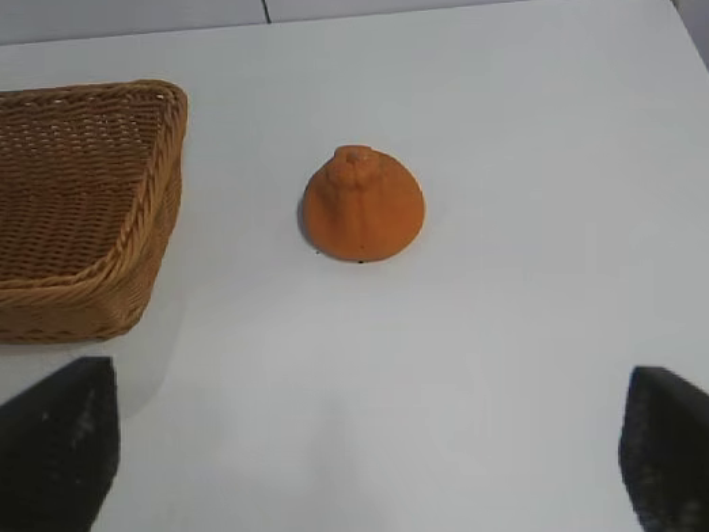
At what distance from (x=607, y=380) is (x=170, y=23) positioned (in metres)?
0.584

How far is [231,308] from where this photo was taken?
0.503 meters

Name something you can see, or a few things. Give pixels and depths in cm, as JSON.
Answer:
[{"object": "basket", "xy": [57, 204], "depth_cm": 58.3}, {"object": "orange", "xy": [364, 204], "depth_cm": 49.7}]

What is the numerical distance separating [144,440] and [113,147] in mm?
246

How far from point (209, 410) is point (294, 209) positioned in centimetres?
18.2

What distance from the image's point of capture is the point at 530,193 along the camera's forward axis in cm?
54.9

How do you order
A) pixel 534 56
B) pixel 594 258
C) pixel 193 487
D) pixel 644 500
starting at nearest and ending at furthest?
pixel 644 500 → pixel 193 487 → pixel 594 258 → pixel 534 56

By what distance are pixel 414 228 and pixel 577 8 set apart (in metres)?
0.365

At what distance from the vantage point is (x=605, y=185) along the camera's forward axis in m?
0.546

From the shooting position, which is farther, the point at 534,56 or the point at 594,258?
the point at 534,56

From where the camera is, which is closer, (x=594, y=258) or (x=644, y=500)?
(x=644, y=500)

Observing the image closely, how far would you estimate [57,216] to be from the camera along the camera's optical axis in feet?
1.880

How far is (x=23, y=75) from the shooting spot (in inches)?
28.98

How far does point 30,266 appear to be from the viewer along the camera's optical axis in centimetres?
53.9

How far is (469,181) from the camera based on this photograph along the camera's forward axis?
56.5cm

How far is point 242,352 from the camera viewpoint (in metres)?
0.478

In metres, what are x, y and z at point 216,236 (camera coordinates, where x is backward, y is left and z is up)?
(-0.553, 0.109, 0.023)

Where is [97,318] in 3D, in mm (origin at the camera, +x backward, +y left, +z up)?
(-461, 167, -34)
